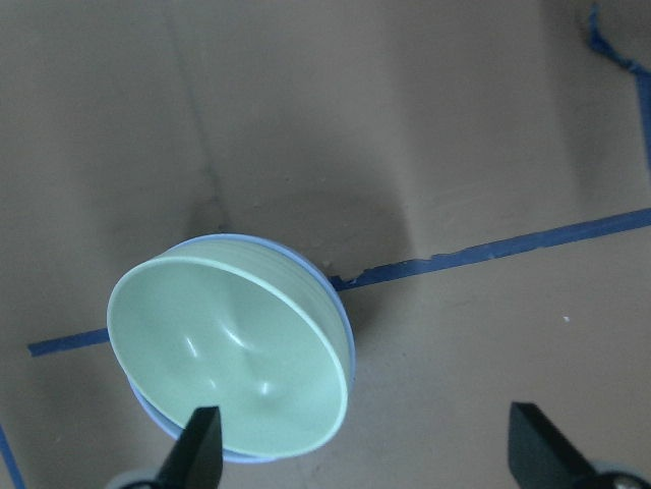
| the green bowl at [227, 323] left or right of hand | Left |
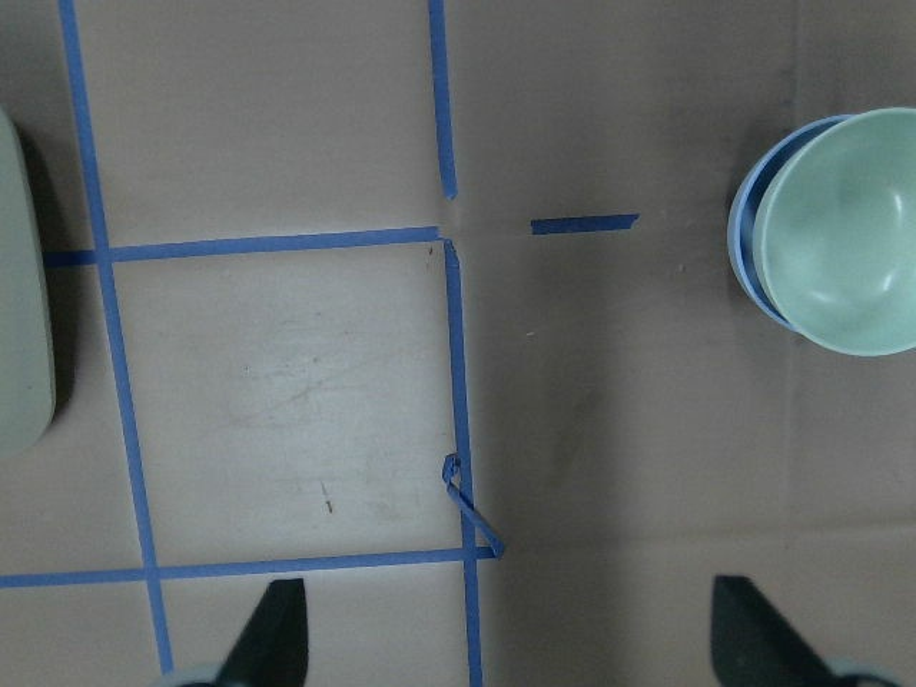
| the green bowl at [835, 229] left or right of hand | Right |
